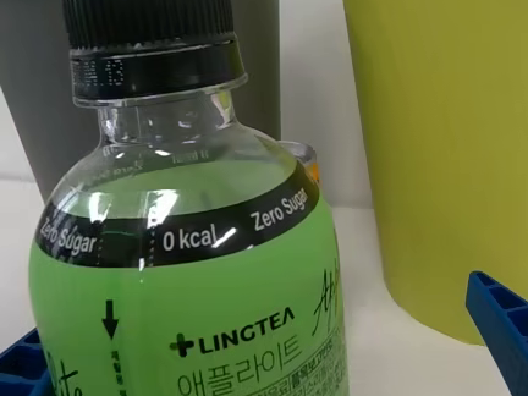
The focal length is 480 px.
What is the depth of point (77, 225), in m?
0.08
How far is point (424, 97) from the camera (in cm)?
24.0
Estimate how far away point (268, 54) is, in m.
0.30
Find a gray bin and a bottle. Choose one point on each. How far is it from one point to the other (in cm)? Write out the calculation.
Gray bin: at (36, 81), depth ≈ 24.3 cm
Bottle: at (188, 306), depth ≈ 7.4 cm
Difference across the image ≈ 12.9 cm
Depth difference = 24.3 − 7.4 = 16.9 cm
Straight-line distance = √(difference across the image² + depth difference²) = √(12.9² + 16.9²) = 21.3 cm
